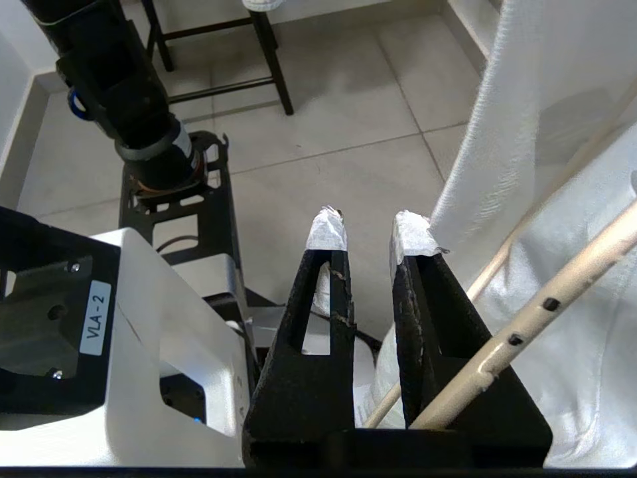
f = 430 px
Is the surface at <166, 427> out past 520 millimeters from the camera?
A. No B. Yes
A
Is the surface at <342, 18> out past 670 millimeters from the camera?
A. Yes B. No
A
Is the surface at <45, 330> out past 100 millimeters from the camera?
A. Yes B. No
A
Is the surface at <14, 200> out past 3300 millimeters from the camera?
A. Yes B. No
B
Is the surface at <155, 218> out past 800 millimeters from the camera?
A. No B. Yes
A
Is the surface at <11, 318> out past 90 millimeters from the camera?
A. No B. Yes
B
